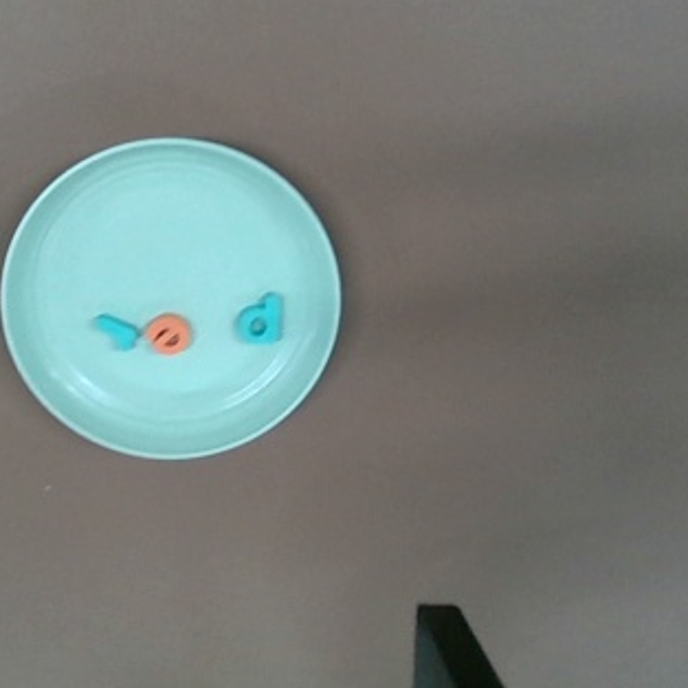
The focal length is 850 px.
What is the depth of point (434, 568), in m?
0.601
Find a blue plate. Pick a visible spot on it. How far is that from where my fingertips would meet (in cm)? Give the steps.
Where the fingertips would meet: pixel (173, 623), depth ≈ 16.4 cm
Blue plate: pixel (172, 282), depth ≈ 52.0 cm
Forward = object depth − fingertip depth = 52.0 − 16.4 = 35.6 cm
Right of the fingertips ≈ -2.4 cm
Down from the fingertips ≈ -7.9 cm
Total distance = √(forward² + right² + down²) = √(35.6² + (-2.4)² + (-7.9)²) = 36.5 cm
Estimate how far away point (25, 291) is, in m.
0.505
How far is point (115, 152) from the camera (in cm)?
47.4
